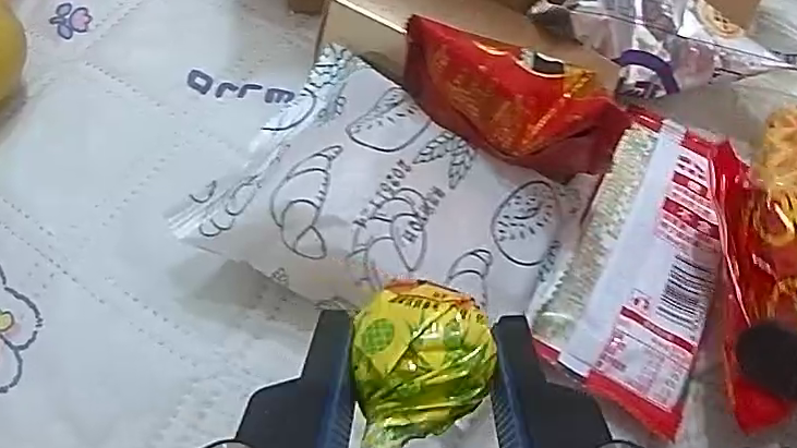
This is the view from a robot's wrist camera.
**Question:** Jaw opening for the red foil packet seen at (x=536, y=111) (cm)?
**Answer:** Approximately 3 cm.

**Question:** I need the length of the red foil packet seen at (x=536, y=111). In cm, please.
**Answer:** Looks like 6 cm.

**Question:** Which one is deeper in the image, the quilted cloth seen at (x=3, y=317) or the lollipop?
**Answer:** The quilted cloth, I'd say.

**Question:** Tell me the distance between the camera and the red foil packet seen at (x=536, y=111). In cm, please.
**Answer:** About 18 cm.

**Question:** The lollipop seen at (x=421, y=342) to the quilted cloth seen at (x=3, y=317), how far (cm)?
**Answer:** About 13 cm.

